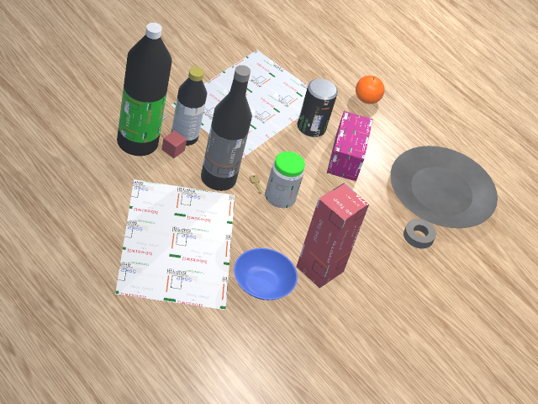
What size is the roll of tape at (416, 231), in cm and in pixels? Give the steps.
Actual size ≈ 6.2 cm
Endpoints: (406, 227), (433, 240)
Apparent size = √((433 − 406)² + (240 − 227)²) = 30 px
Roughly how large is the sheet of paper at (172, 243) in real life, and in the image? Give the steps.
Actual size ≈ 20.8 cm
Endpoints: (124, 236), (229, 252)
Apparent size = √((229 − 124)² + (252 − 236)²) = 106 px
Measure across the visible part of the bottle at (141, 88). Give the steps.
Actual size ≈ 8.7 cm
Endpoints: (124, 86), (167, 92)
Apparent size = √((167 − 124)² + (92 − 86)²) = 43 px
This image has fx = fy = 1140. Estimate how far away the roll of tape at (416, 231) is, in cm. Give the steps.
Distance = focal length × actual size / apparent size = 1140 × 6.2 / 30 = 235.6 cm
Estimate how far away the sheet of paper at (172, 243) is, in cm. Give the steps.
Distance = focal length × actual size / apparent size = 1140 × 20.8 / 106 = 223.7 cm
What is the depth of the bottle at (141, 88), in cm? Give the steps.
Distance = focal length × actual size / apparent size = 1140 × 8.7 / 43 = 230.7 cm
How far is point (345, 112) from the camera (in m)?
2.49
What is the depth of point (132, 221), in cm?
226.4
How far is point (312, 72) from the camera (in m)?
2.67
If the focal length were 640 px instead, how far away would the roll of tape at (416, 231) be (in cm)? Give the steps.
Distance = focal length × actual size / apparent size = 640 × 6.2 / 30 = 132.3 cm
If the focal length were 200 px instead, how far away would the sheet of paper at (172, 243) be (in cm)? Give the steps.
Distance = focal length × actual size / apparent size = 200 × 20.8 / 106 = 39.2 cm
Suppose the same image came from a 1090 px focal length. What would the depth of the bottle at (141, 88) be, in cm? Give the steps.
Distance = focal length × actual size / apparent size = 1090 × 8.7 / 43 = 220.5 cm
